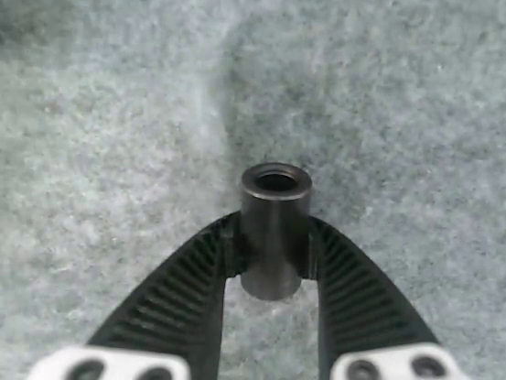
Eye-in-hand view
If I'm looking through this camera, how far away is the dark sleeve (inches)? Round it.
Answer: About 4 inches
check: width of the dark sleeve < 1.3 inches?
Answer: Yes
